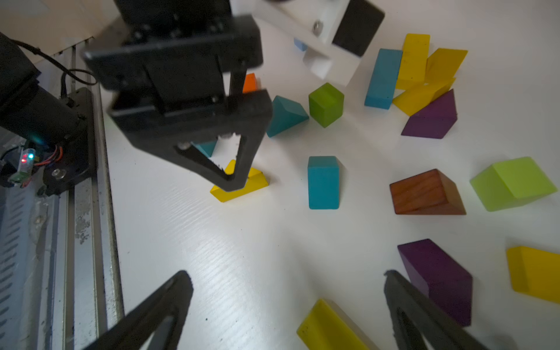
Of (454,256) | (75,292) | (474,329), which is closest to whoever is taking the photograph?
(474,329)

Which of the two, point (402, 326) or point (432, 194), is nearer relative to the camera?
point (402, 326)

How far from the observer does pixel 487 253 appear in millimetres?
160

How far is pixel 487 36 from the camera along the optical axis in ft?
0.896

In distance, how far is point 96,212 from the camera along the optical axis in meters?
0.238

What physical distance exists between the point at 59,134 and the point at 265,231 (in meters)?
0.337

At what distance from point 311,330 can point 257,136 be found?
0.135 metres

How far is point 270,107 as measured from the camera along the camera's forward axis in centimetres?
9.4

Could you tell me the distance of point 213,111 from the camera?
93 millimetres

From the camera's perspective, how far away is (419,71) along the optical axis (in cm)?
24.3

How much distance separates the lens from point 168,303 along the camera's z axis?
0.081m

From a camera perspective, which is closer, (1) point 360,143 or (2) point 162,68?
(2) point 162,68

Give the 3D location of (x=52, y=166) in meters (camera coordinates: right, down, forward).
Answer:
(-0.323, -0.006, 0.273)

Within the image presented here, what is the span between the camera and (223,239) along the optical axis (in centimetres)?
19.8

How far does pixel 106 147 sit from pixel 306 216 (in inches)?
12.22

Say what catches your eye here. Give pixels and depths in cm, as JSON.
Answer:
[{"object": "purple wedge", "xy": [436, 281], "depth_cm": 13.2}, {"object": "yellow bar", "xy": [327, 327], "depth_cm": 14.2}]

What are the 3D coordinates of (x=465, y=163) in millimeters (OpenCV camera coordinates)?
(180, -7, 196)

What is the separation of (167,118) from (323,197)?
0.147 m
